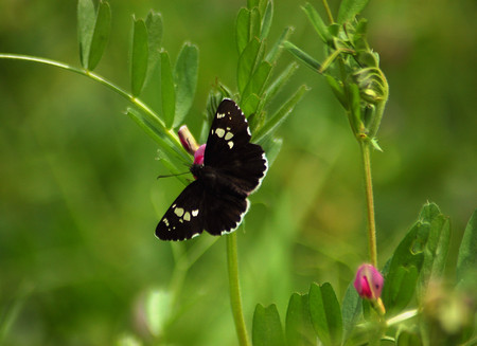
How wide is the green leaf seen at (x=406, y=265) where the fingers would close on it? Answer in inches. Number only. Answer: 0.2
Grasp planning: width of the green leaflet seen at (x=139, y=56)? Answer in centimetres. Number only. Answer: 0.4
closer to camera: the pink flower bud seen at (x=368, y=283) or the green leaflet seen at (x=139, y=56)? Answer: pink flower bud
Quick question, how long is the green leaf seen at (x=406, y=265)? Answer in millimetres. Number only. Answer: 22
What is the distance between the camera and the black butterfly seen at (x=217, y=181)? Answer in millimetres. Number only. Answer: 232
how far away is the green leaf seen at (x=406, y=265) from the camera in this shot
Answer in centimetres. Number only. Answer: 21.0
